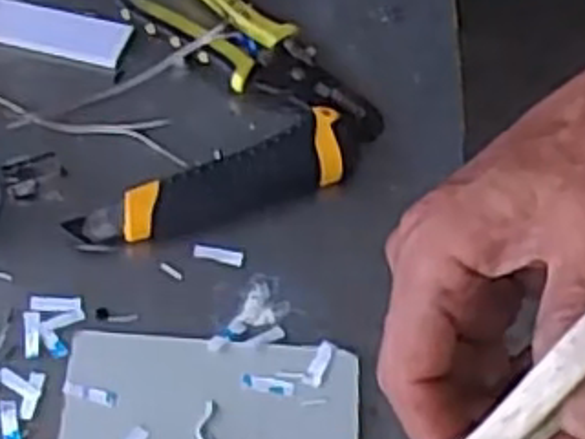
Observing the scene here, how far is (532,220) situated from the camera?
0.32 metres

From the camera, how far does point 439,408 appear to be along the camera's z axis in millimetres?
328

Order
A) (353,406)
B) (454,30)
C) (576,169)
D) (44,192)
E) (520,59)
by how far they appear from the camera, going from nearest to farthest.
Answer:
(576,169) → (353,406) → (44,192) → (454,30) → (520,59)

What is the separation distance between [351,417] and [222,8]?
26.3 centimetres

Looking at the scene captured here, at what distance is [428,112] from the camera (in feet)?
2.09

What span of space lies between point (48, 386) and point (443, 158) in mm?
253

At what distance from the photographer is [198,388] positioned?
0.52 meters

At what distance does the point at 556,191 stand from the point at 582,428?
7.0 centimetres

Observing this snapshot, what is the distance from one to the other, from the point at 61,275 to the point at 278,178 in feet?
0.41

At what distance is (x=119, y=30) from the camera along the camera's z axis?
2.096 feet

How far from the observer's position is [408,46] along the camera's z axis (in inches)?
26.04

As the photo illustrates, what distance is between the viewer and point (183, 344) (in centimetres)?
53.5

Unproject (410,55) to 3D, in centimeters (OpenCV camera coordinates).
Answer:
(6.9, -9.6, 65.7)

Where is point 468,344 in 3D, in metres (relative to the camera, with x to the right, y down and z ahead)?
(0.056, 0.040, 0.354)

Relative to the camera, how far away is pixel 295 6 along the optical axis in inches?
25.97

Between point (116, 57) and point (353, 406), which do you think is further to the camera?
point (116, 57)

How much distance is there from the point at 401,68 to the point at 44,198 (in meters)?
0.22

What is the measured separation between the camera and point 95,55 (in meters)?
0.64

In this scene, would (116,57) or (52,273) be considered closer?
(52,273)

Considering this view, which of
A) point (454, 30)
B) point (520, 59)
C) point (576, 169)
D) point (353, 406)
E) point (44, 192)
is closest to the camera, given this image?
point (576, 169)

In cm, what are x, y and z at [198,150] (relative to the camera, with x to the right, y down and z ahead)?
(-5.1, -3.7, 59.8)

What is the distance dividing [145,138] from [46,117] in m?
0.06

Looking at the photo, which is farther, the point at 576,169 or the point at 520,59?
the point at 520,59
